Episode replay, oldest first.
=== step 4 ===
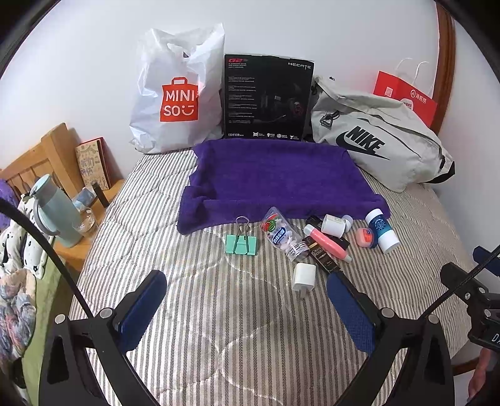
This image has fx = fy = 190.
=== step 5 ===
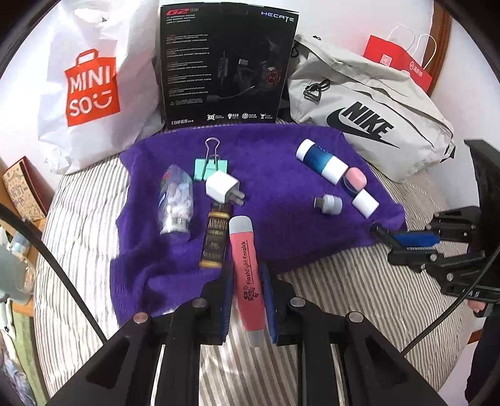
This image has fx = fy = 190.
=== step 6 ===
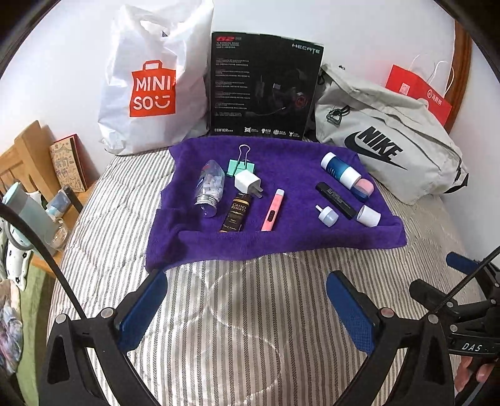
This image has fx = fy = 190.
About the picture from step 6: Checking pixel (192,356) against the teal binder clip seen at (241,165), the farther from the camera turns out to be the teal binder clip seen at (241,165).
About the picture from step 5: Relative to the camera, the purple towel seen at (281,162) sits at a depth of 27.4 cm.
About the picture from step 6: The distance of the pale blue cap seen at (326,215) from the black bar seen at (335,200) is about 5.0 cm.
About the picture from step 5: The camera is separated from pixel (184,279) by 14.0 cm.
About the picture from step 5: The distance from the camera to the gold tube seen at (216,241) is 18.4 cm.
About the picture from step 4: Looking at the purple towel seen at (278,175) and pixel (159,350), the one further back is the purple towel seen at (278,175).
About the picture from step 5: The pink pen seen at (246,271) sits 11.5 cm from the camera.
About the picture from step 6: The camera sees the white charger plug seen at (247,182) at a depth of 26.4 cm.
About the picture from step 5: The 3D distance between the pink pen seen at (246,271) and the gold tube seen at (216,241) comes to 7.5 cm.
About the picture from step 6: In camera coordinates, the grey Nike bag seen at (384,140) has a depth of 28.5 cm.
